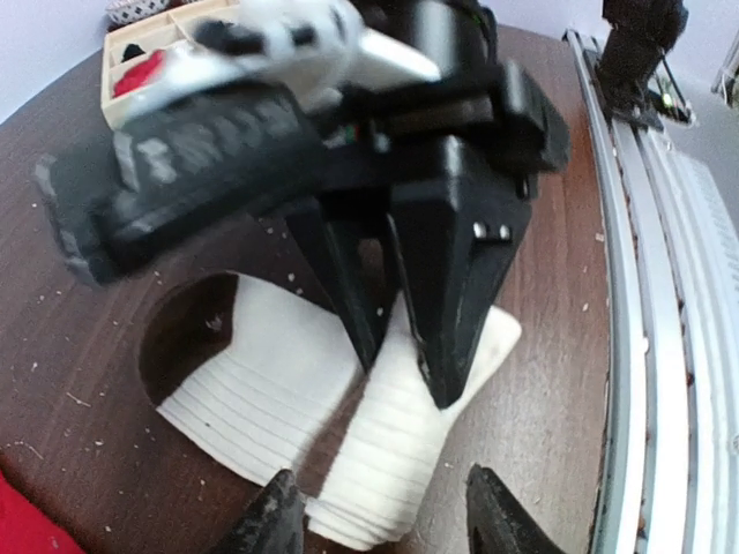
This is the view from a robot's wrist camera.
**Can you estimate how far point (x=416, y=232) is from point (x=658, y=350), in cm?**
16.3

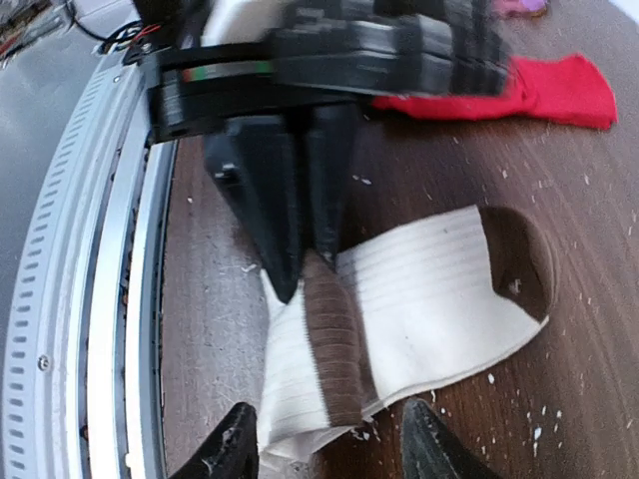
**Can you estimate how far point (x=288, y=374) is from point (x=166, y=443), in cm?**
8.9

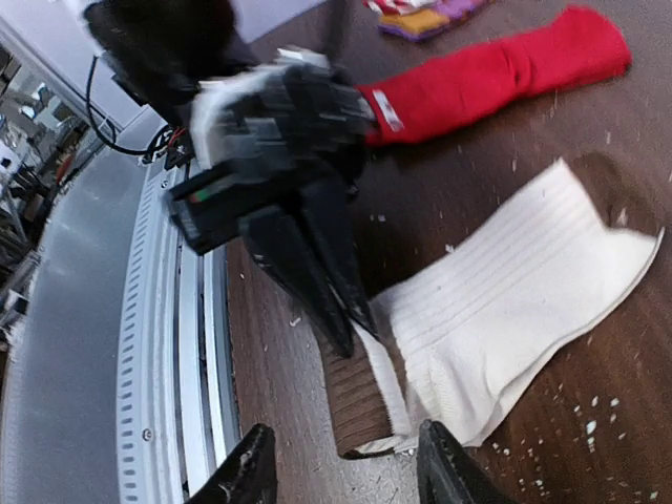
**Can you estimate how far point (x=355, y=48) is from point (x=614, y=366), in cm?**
38.6

